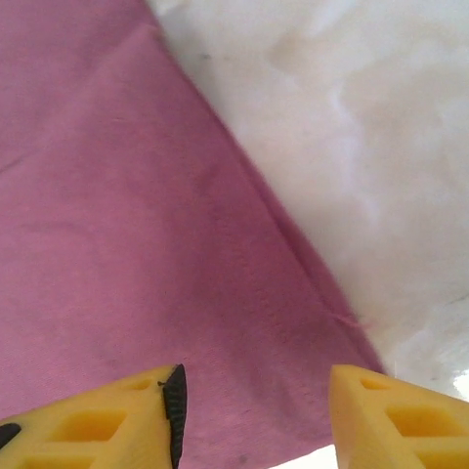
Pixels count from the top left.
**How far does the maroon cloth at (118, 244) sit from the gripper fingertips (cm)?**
6.5 centimeters away.

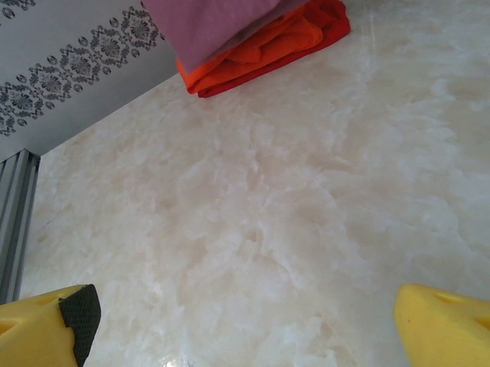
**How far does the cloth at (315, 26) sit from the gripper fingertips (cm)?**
38.9 centimeters away.

